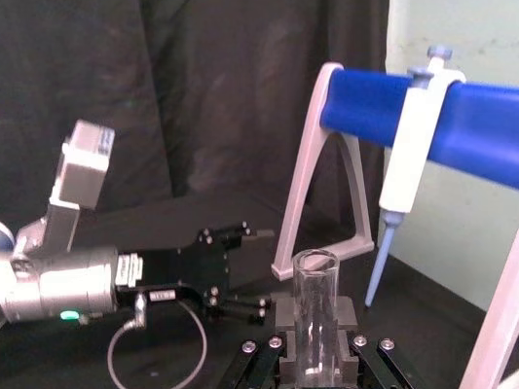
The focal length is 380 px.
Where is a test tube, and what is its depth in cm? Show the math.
Position in the image: (315, 370)
Edges: (295, 318), (337, 318)
Size in pixels = 337 - 295 = 42 px
Real size: about 1.6 cm
Distance from the camera = focal length * real size / size in pixels = 380 * 1.6 / 42 = 14.5 cm
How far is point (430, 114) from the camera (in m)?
0.306
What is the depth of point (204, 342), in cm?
36.0
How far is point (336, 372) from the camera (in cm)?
14.3
